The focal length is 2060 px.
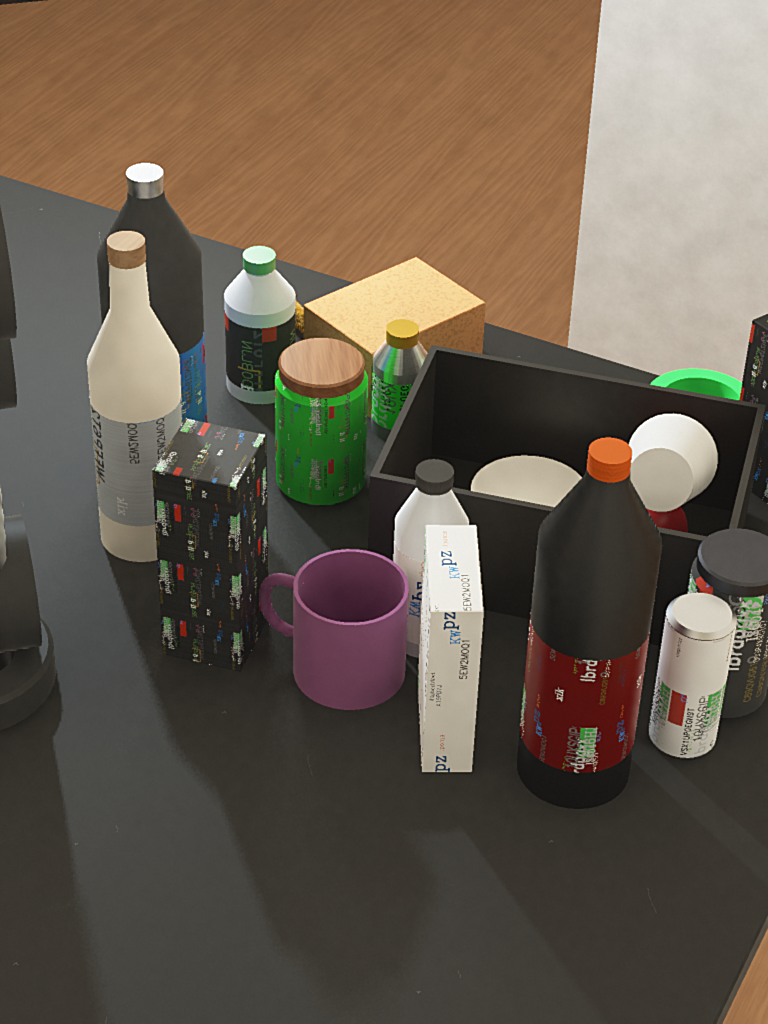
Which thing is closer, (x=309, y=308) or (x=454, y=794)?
(x=454, y=794)

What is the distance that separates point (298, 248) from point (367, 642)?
2.416 m

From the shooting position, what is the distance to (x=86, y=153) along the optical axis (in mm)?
4204

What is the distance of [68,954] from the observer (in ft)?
4.765

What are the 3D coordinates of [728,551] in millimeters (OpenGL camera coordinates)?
(266, -31, -1590)

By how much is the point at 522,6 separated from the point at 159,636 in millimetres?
3373

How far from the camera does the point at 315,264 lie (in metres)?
3.898

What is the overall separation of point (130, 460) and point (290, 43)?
120.76 inches

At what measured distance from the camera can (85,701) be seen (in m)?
1.650

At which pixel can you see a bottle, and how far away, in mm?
[394, 373], 1878 mm

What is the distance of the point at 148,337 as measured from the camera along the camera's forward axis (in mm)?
1663

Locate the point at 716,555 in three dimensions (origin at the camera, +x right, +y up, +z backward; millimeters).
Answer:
(256, -34, -1586)

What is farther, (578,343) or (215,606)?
(578,343)

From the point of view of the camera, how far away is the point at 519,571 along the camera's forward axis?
1.711 metres

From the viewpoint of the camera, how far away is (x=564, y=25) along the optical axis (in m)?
4.718

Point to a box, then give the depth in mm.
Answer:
(449,647), 1515 mm

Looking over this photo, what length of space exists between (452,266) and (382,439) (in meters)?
2.018

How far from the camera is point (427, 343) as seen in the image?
1954 mm

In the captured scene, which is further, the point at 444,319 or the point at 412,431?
the point at 444,319
